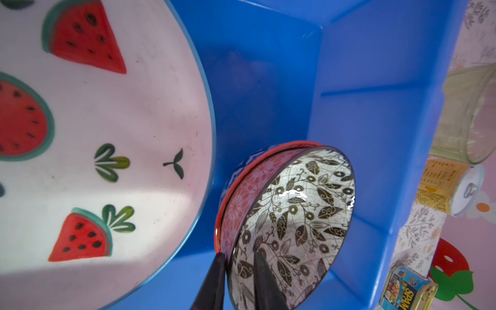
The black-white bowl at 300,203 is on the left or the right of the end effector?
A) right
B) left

A) right

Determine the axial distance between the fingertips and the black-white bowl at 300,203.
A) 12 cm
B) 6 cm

B) 6 cm

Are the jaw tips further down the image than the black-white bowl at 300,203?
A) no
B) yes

B) yes

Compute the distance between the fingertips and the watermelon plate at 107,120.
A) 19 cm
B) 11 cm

B) 11 cm

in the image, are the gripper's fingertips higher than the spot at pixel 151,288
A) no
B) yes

B) yes

